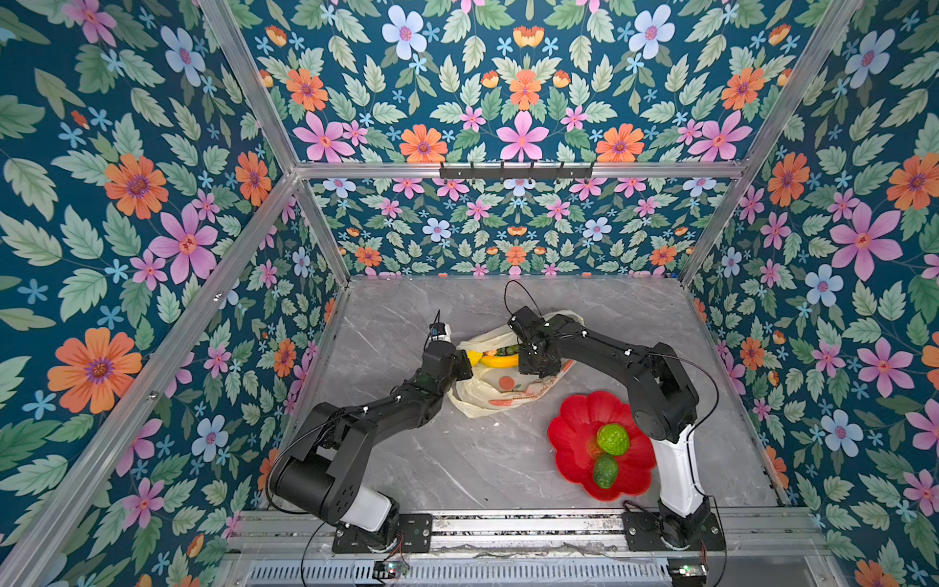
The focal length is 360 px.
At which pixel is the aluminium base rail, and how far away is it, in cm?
(576, 536), 75.4 cm
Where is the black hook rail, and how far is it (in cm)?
(563, 171), 93.3 cm
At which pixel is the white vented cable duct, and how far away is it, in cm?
(544, 573), 71.6 cm
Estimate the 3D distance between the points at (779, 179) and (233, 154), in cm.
125.6
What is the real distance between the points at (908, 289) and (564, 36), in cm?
77.0
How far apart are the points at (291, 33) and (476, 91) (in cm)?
38.8
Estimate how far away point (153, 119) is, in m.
0.591
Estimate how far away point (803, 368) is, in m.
0.807
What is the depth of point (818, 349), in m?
0.770
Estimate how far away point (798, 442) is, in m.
0.819
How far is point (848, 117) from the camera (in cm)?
69.9
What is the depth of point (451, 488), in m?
0.818
